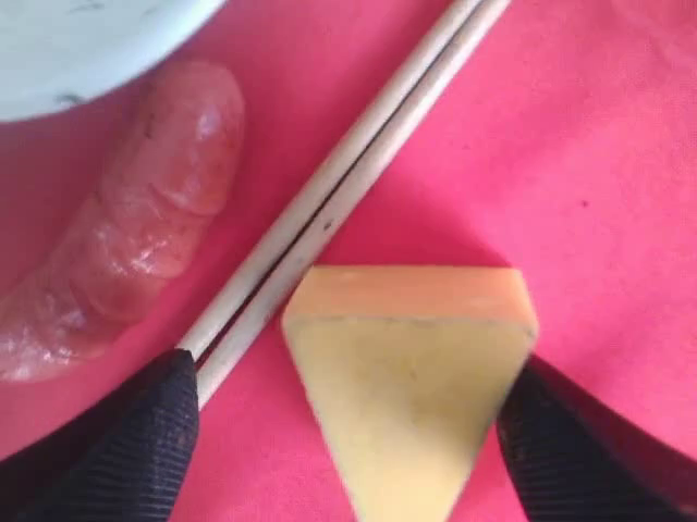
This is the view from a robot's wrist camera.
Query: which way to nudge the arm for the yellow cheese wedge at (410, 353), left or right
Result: right
